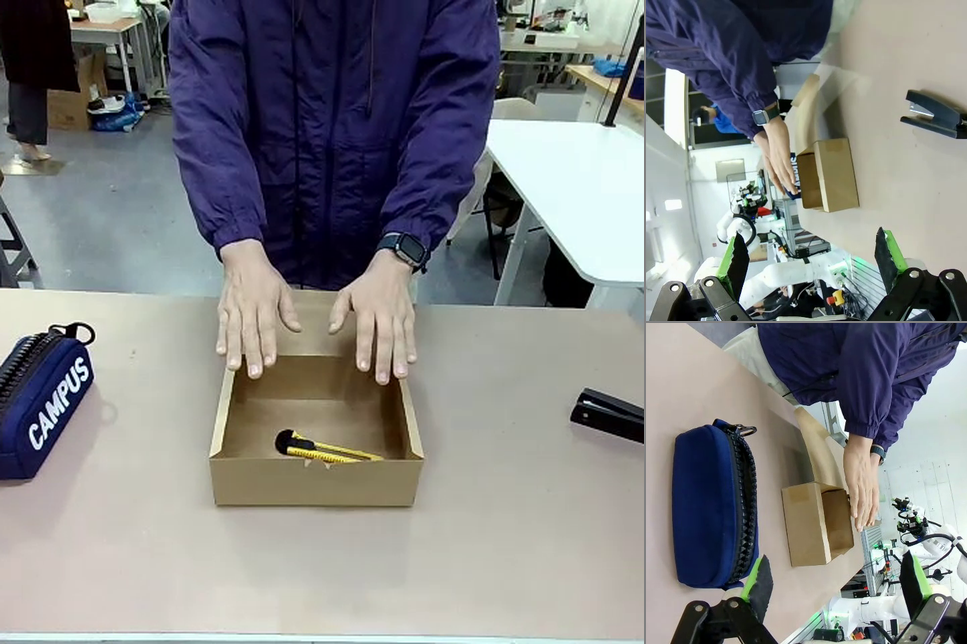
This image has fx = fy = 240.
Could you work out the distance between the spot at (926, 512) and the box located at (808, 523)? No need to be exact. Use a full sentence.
The actual distance between the spot at (926, 512) and the box located at (808, 523) is close to 3.17 meters.

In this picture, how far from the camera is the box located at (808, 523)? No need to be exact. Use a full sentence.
The scene depth at the box located at (808, 523) is 0.52 meters.

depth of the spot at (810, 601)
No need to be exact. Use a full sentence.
The z-distance from the camera to the spot at (810, 601) is 0.57 meters.

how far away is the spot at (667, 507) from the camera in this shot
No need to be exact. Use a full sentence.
The spot at (667, 507) appears at a camera distance of 0.28 meters.

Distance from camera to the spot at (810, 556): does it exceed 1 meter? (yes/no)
no

